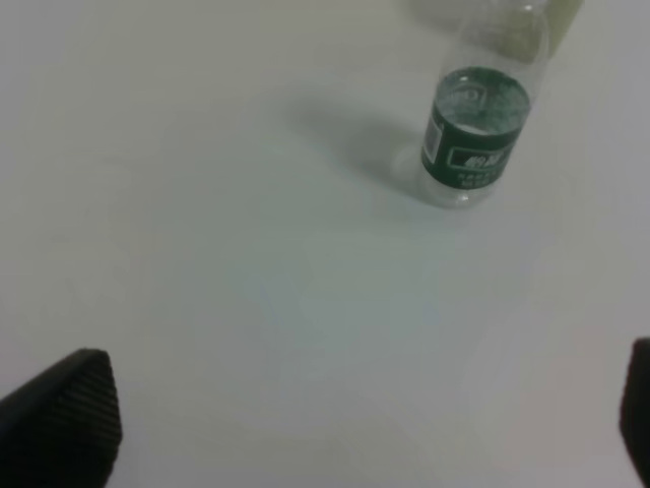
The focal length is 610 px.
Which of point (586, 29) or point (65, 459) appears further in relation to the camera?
point (586, 29)

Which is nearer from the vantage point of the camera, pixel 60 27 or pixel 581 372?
pixel 581 372

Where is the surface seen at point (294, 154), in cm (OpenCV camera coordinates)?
(-2.5, -6.4, 42.3)

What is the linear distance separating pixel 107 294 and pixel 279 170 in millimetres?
137

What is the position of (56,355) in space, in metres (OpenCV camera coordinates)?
(-0.141, 0.055, 0.321)

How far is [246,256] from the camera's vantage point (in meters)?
0.368

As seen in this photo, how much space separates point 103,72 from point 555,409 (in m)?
0.381

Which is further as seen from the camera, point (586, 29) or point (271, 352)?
point (586, 29)

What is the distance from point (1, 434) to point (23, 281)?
0.284 m

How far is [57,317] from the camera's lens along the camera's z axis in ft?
1.097

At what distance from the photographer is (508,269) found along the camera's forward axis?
0.376m

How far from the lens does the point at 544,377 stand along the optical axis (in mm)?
334

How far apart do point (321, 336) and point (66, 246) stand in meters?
0.159

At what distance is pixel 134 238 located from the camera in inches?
14.58

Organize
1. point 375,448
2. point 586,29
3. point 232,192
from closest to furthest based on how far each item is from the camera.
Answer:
point 375,448 → point 232,192 → point 586,29

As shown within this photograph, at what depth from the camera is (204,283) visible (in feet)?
1.164

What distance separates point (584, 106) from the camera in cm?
47.3

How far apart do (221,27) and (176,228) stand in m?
0.207

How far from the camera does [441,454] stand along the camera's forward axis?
0.305 meters

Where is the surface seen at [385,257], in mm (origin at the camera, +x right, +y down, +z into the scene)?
(34, 6, 375)

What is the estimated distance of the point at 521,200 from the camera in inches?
16.14

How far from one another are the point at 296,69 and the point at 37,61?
0.629 ft

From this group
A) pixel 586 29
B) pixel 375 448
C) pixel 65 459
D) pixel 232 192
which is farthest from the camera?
pixel 586 29
